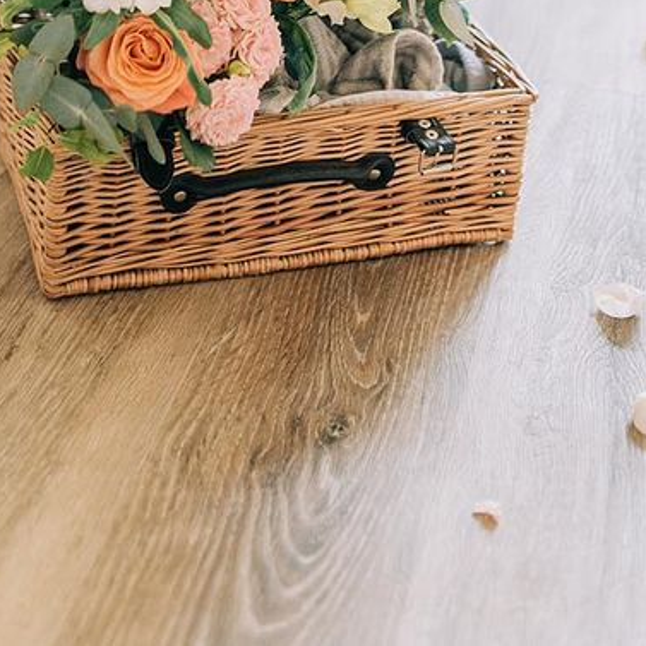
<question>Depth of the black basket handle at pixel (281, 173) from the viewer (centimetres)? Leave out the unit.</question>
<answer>205.0</answer>
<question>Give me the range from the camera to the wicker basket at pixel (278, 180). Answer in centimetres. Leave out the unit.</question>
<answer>204.9</answer>
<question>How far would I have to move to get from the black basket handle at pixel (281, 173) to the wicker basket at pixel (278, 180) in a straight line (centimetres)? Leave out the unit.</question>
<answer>0.6</answer>
